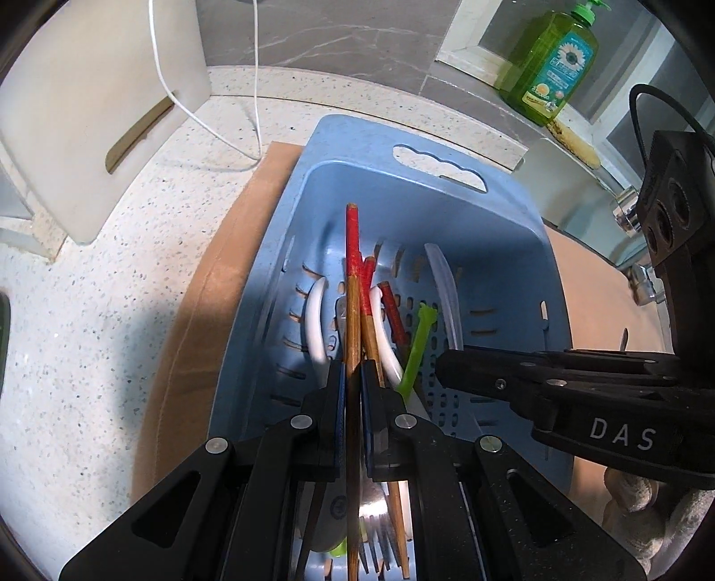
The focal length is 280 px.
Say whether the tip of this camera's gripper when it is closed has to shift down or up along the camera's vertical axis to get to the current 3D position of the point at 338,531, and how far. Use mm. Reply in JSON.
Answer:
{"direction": "down", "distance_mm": 98}

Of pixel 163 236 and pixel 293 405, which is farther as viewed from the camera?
pixel 163 236

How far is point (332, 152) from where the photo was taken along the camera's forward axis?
149 millimetres

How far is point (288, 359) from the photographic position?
16.1 centimetres

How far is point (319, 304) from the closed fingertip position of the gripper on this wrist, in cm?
5.6

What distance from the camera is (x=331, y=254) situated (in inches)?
7.78

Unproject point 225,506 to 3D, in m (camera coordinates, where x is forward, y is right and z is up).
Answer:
(0.050, -0.033, -0.054)

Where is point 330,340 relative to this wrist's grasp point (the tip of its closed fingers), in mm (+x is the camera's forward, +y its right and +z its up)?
(45, -15, 7)

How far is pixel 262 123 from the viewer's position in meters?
0.267

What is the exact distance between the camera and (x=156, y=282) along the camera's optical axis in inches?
6.67

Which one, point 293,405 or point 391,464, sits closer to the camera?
point 391,464

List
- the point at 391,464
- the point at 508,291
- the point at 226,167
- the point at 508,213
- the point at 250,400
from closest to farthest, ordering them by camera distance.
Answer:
1. the point at 391,464
2. the point at 250,400
3. the point at 508,213
4. the point at 508,291
5. the point at 226,167

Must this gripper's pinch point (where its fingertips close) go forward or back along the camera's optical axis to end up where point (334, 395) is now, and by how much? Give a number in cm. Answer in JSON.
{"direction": "back", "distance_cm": 3.9}

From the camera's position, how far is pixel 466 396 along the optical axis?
17.9 cm

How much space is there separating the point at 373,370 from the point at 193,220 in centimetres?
19.2

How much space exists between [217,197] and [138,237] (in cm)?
8.1

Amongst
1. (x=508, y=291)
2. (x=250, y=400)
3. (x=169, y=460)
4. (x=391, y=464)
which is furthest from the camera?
(x=508, y=291)

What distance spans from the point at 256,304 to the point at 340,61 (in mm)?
340

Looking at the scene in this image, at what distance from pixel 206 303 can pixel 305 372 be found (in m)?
0.083

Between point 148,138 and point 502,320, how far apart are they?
0.393 metres

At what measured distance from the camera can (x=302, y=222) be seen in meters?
0.146

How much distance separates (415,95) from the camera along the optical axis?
0.286 m

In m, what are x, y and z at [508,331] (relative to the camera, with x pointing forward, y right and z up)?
(0.182, 0.117, -0.026)

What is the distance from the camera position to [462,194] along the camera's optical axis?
0.159m

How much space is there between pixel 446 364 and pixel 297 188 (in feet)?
0.375

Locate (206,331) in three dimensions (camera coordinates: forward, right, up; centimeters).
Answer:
(16.1, -9.7, -2.2)

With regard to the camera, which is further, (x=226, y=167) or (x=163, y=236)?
(x=226, y=167)
